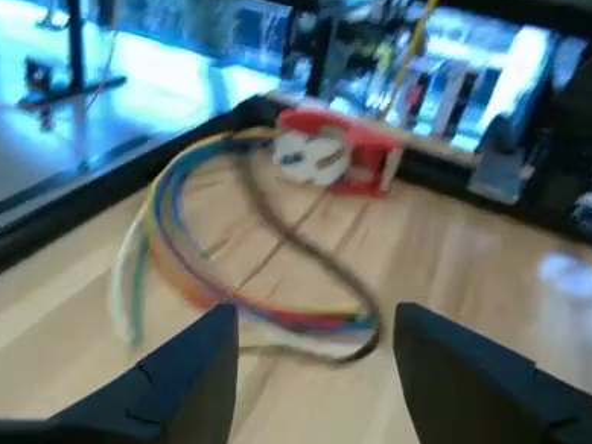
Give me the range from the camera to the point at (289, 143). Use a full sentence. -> The range from the camera to the point at (289, 143) is 20.0 in.
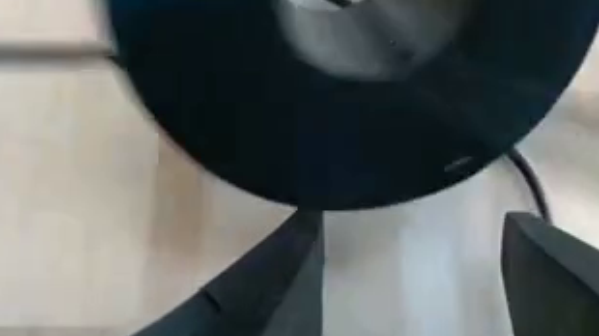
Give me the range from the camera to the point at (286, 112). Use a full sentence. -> The range from the camera to the point at (286, 112) is 3.4 in.
